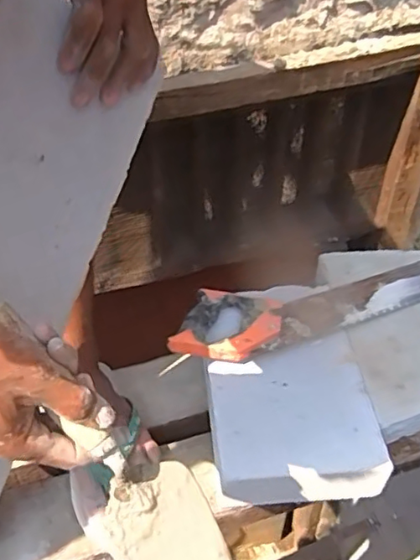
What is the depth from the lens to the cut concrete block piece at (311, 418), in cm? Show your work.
Edges: (213, 453), (377, 416)
True span parallel to the image plane ≈ 21.5 cm
Span in pixels = √((377 − 213)² + (453 − 416)²) = 168 px
Focal length ≈ 570 px
Distance from the camera = focal length × true span / span in pixels = 570 × 21.5 / 168 = 72.9 cm
